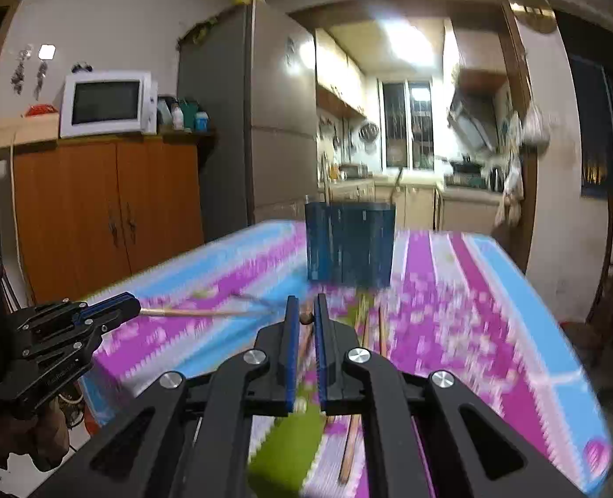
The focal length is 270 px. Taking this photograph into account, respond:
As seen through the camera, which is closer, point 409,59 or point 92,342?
point 92,342

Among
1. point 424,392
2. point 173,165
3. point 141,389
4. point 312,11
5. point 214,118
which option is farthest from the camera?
point 312,11

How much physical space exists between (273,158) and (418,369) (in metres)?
1.105

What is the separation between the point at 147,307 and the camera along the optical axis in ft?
1.238

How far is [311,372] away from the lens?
10.02 inches

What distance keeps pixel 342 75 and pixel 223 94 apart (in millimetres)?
1919

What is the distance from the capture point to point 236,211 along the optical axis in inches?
46.27

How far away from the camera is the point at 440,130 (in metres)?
3.071

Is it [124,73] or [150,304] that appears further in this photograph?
[124,73]

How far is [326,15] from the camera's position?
135.1 centimetres

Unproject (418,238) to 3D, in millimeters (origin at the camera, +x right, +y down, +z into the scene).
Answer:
(315, -29, 711)

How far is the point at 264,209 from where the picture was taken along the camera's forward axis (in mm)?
1167

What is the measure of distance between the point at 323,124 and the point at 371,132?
2.789 ft

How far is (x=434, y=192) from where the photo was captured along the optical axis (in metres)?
2.885

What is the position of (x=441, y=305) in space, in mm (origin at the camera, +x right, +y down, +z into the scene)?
(202, 86, 364)

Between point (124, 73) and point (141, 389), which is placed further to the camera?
point (124, 73)

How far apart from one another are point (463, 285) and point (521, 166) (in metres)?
1.339

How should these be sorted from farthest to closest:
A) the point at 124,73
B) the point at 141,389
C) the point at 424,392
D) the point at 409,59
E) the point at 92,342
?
1. the point at 409,59
2. the point at 124,73
3. the point at 141,389
4. the point at 92,342
5. the point at 424,392

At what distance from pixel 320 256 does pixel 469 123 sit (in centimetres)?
254.7

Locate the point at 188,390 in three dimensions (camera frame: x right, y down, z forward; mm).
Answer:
(-33, 40, 64)

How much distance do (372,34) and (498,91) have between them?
1.353 meters

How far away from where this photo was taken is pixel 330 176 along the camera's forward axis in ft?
10.376

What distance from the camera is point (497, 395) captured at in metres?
0.183
